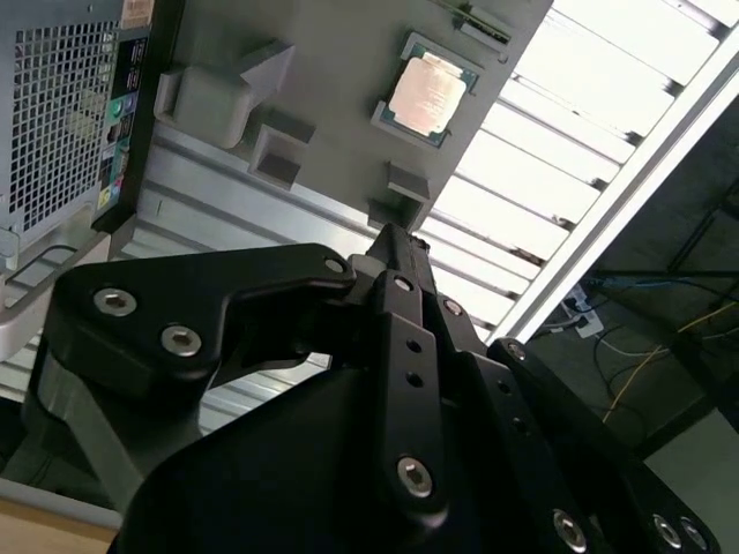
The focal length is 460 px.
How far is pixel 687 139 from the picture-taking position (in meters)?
0.333

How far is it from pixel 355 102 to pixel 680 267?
1.319m

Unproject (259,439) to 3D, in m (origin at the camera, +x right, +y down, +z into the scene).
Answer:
(-0.016, 0.024, 0.066)

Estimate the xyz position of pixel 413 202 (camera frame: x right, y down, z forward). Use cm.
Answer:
(3.4, -5.4, 34.1)

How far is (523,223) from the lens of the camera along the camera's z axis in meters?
0.378

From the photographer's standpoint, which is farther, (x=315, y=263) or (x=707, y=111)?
(x=707, y=111)

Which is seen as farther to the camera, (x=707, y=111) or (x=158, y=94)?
(x=707, y=111)

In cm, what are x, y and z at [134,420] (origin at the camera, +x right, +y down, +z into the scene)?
(-3.5, 2.2, 6.7)

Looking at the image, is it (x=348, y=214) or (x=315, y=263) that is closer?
(x=315, y=263)

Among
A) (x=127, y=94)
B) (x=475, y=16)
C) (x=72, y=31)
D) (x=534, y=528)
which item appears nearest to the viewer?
(x=534, y=528)

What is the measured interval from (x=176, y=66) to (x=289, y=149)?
0.312ft

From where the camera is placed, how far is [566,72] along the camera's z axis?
0.317m

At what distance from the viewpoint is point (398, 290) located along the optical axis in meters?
0.116

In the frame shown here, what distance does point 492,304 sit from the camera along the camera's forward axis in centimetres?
42.2

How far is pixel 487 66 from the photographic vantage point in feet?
1.015

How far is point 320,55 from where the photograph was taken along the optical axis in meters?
0.311

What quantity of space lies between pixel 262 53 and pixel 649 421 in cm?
189.2

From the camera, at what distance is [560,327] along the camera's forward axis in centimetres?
139.7

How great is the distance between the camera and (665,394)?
5.178ft

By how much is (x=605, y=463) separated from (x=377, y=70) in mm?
290

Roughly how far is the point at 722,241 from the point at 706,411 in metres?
0.695

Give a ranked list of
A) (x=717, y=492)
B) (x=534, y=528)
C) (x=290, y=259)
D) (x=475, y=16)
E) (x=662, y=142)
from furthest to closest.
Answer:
1. (x=717, y=492)
2. (x=662, y=142)
3. (x=475, y=16)
4. (x=290, y=259)
5. (x=534, y=528)

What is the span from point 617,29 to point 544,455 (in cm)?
32.7
